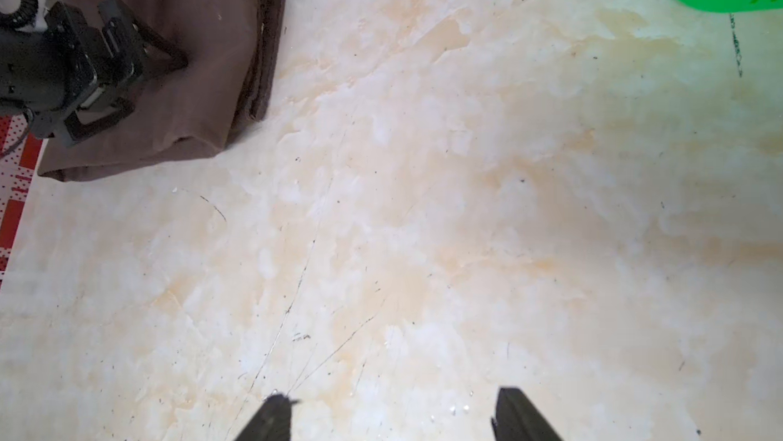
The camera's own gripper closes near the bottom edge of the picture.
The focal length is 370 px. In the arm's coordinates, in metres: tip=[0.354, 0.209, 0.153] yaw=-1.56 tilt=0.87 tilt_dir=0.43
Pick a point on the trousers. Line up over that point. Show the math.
Trousers: at (199, 28)
Spot straight below the gripper: (493, 379)
Gap right in the image ≈ -0.254 m
Gap up in the image ≈ 0.290 m
Image right, in the arm's axes = (cos(yaw), sin(yaw)) = (cos(-1.56), sin(-1.56)) = (0.011, -1.000)
Image up, in the arm's axes = (-sin(yaw), cos(yaw)) = (1.000, 0.011)
Move = gap right × image right + gap up × image up = -0.254 × (0.011, -1.000) + 0.290 × (1.000, 0.011) = (0.287, 0.257) m
Target = tip + move = (0.354, 0.209) + (0.287, 0.257) = (0.641, 0.466) m
Distance to move = √(0.287² + 0.257²) = 0.385 m
Lined up before the move (within 0.02 m)? 0.385 ≥ 0.02, so no
